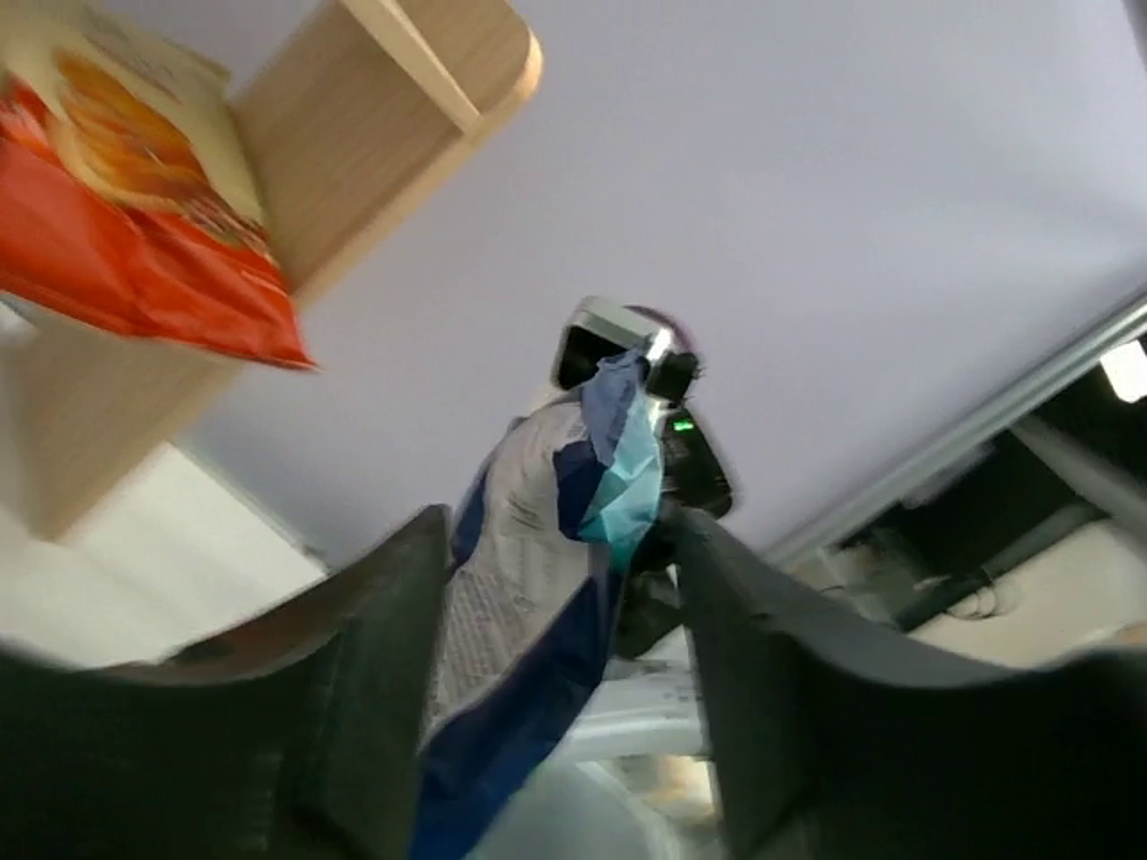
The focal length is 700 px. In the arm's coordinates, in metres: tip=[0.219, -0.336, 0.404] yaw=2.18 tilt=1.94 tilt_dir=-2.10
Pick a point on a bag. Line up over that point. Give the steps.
Bag: pixel (508, 617)
Where the gripper would land: (567, 527)
Gap right in the image ≈ 0.016 m, ignoring height (the point only appears left of the landing spot because of the viewpoint)
Gap up in the image ≈ 0.021 m, ignoring height (the point only appears below the landing spot because of the viewpoint)
Image right, in the arm's axes = (cos(yaw), sin(yaw)) = (cos(2.18), sin(2.18)) = (-0.572, 0.820)
Image up, in the arm's axes = (-sin(yaw), cos(yaw)) = (-0.820, -0.572)
Move = gap right * image right + gap up * image up = 0.016 * (-0.572, 0.820) + 0.021 * (-0.820, -0.572) = (-0.026, 0.001) m
New position = tip + move = (0.219, -0.336) + (-0.026, 0.001) = (0.193, -0.335) m
Length of the move = sqrt((-0.026)^2 + 0.001^2) = 0.026 m
Already lined up (within 0.02 m)? 0.026 >= 0.02, so no
